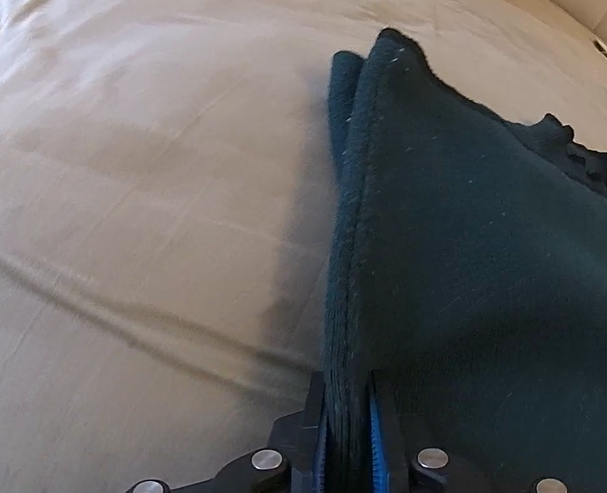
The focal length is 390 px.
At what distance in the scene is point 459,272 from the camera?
0.150 metres

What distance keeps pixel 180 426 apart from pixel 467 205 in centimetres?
15.6

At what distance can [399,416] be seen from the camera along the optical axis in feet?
0.285

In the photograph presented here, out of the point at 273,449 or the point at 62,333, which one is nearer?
the point at 273,449

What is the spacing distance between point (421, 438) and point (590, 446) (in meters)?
0.124

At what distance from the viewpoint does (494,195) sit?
0.613ft

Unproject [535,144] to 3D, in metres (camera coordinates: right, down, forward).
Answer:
(0.170, -0.082, 0.250)

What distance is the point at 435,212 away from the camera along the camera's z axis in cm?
16.7

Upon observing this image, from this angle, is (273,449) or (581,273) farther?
(581,273)

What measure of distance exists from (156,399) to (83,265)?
0.058 metres

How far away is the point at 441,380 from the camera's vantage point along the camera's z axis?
0.128 meters

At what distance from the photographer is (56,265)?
0.128 metres

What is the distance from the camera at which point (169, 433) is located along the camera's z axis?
107 mm

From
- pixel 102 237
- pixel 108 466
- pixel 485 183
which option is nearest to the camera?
pixel 108 466

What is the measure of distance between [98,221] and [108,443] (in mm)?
85

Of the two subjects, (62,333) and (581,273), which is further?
(581,273)

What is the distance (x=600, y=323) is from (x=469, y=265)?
3.28 inches

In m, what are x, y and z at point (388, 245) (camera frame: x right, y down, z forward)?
(0.033, 0.000, 0.148)

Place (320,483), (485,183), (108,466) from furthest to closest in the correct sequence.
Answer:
(485,183)
(108,466)
(320,483)

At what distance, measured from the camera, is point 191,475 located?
0.332ft

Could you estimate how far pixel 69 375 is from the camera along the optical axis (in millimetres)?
109

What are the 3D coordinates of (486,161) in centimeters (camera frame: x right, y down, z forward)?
(10.2, -5.1, 20.3)

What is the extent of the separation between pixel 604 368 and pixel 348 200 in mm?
152
